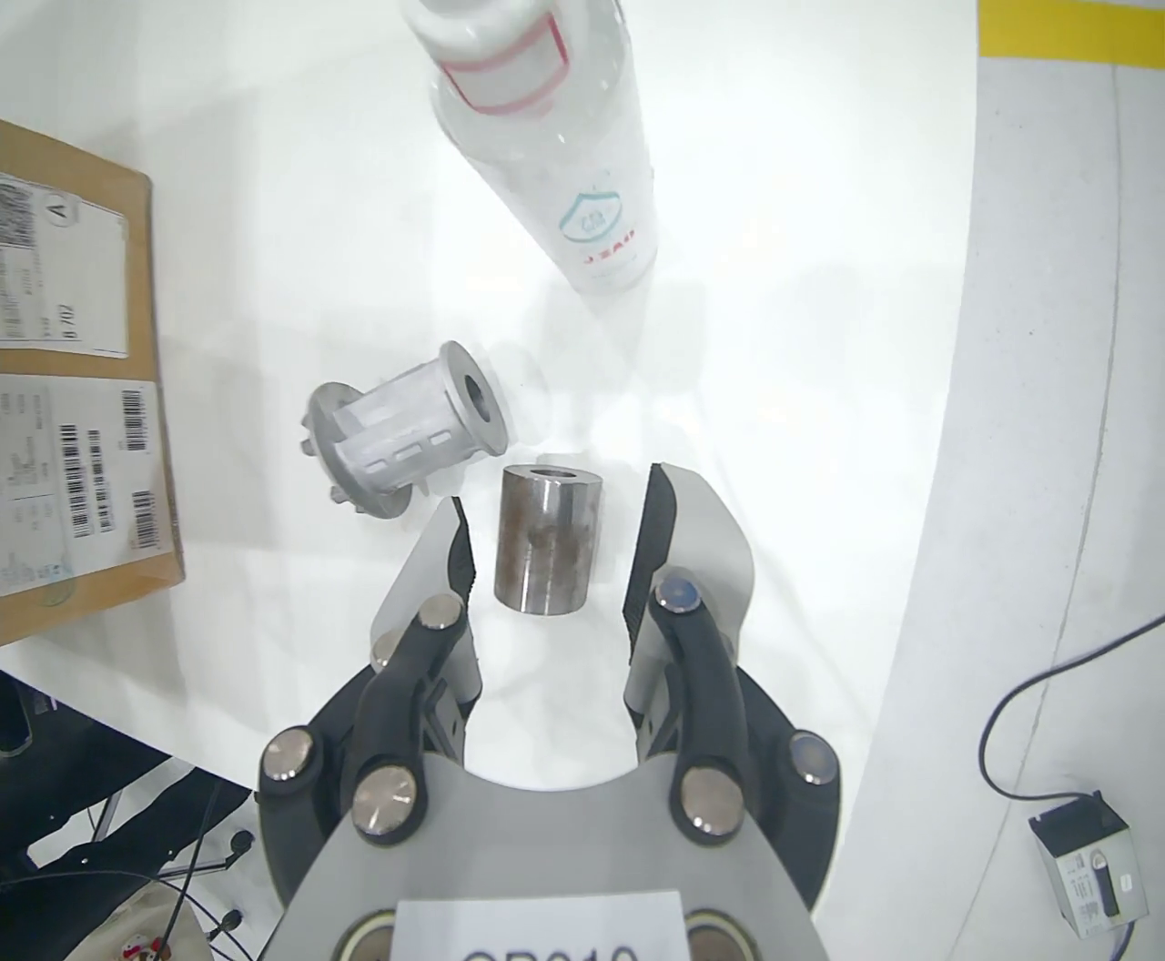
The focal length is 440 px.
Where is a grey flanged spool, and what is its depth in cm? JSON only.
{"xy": [400, 437], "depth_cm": 15.7}
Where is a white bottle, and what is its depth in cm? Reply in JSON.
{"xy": [555, 146], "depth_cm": 7.9}
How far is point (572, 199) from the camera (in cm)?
9.7
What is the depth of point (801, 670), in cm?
18.0
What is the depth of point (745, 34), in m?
0.14
